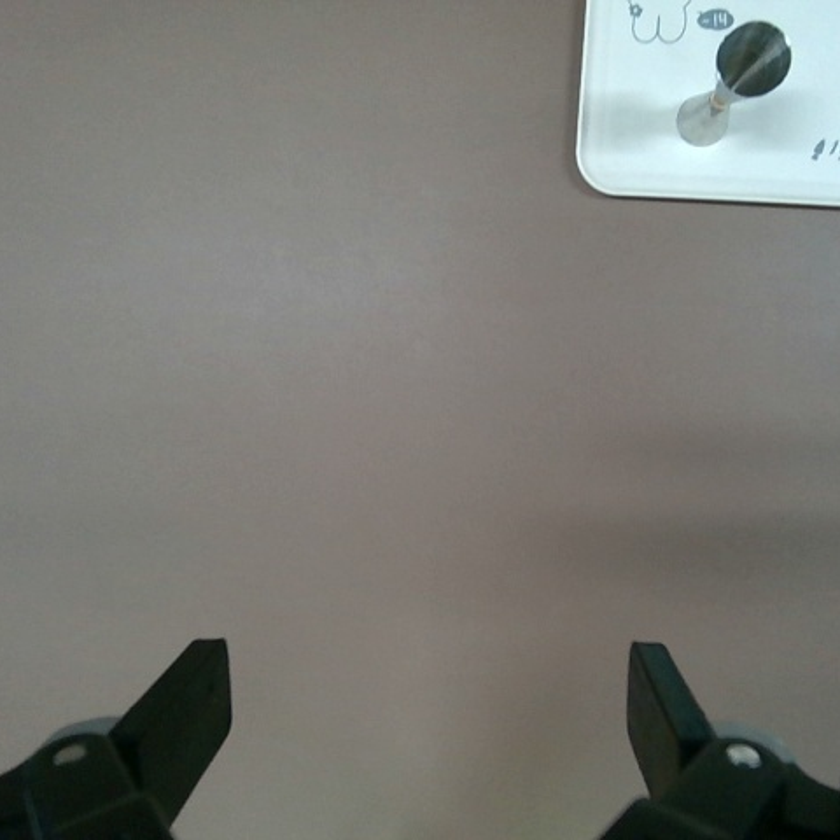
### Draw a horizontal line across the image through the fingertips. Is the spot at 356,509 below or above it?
The spot at 356,509 appears above the fingertips in the image.

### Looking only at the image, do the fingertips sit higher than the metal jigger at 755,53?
No.

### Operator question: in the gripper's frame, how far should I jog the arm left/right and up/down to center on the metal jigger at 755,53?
It's 18.5 centimetres to the right and 26.9 centimetres up in the gripper's frame.

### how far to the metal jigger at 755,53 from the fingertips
Distance from the fingertips to the metal jigger at 755,53: 42.6 centimetres.

